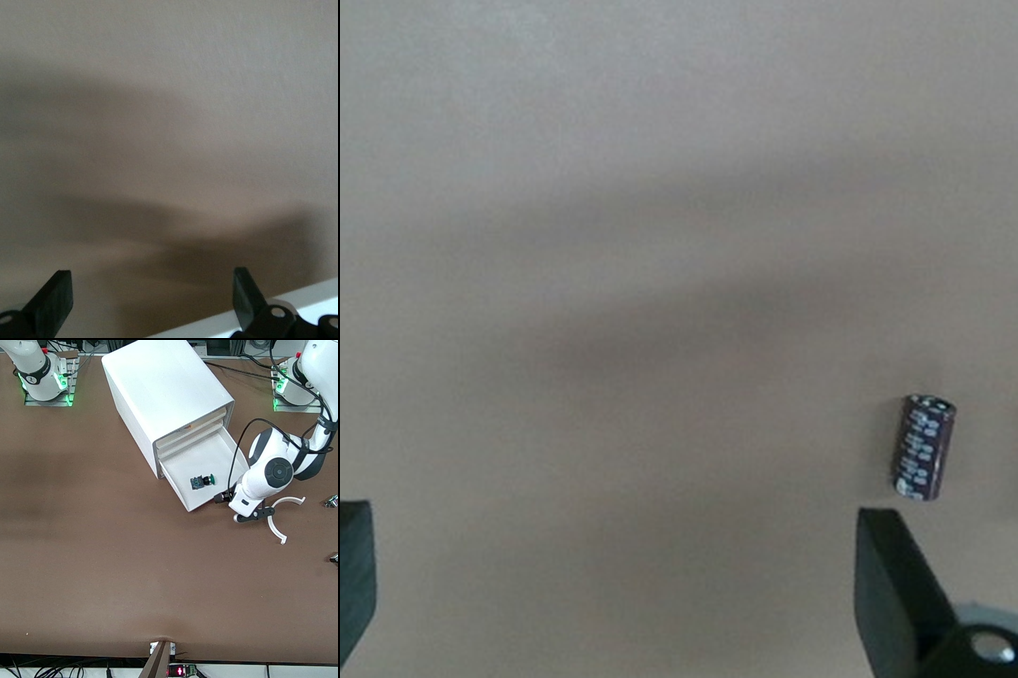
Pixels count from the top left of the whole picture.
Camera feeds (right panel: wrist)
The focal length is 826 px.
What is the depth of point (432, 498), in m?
0.530
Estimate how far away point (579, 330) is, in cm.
52.0
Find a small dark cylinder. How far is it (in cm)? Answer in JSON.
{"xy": [925, 447], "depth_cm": 52.5}
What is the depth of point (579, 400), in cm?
52.7
